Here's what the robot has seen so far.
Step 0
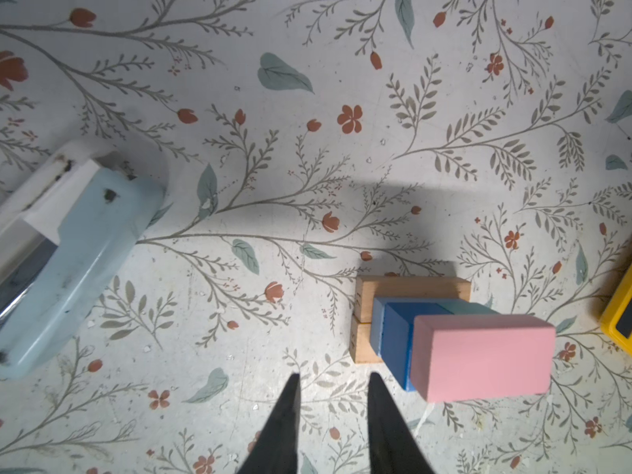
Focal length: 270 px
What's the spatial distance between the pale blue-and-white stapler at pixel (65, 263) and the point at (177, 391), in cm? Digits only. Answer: 9.0
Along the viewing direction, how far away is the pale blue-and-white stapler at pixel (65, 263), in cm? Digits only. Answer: 12.5
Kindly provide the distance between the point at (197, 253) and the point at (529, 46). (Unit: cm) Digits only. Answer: 25.2
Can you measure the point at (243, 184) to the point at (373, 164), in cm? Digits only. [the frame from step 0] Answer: 8.0
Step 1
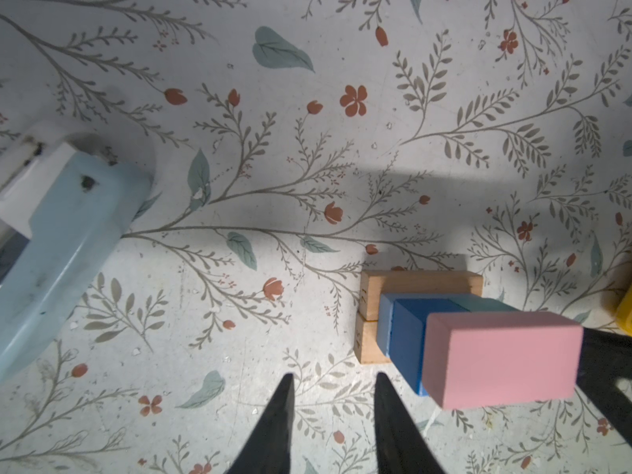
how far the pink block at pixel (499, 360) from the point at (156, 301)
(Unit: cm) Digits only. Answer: 16.2
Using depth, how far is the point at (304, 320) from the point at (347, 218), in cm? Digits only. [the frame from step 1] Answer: 6.2
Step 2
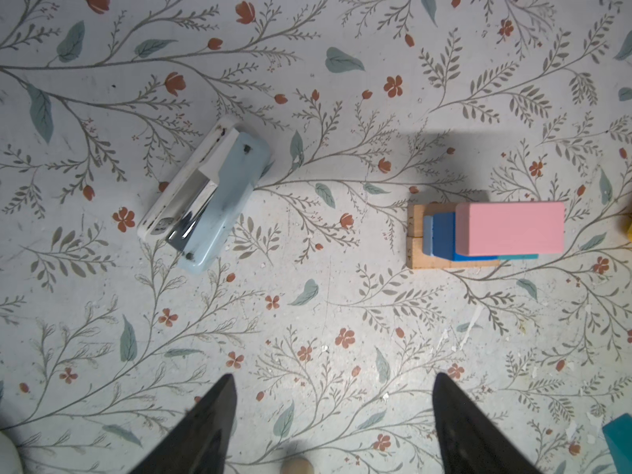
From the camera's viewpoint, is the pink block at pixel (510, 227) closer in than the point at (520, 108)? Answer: Yes
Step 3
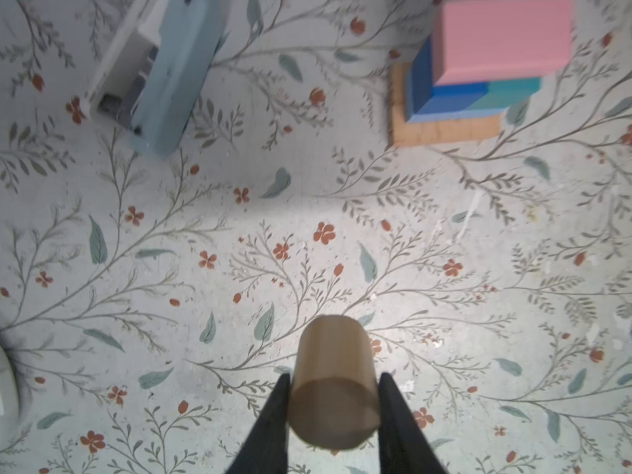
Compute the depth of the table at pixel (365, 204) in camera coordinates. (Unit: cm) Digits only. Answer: 20.3
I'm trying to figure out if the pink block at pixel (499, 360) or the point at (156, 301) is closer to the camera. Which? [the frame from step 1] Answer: pink block at pixel (499, 360)
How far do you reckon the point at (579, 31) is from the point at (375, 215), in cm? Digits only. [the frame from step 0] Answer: 19.4
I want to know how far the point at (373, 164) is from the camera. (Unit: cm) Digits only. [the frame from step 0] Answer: 16.7
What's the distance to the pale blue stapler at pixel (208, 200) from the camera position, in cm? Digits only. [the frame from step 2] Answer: 19.1
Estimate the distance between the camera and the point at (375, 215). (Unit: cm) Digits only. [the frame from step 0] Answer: 17.0
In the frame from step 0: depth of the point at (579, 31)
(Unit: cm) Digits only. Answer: 17.7
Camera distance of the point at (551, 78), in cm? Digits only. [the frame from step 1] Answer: 16.5
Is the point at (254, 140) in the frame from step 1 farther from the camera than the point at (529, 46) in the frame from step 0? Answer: No
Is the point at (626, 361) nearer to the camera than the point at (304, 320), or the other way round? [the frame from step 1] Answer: point at (626, 361)
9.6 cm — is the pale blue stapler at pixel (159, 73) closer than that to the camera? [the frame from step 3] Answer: No
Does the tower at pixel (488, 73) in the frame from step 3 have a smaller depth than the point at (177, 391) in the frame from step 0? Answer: Yes
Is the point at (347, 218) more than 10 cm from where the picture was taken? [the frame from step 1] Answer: Yes
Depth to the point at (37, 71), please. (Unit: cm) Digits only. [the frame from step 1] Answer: 12.9
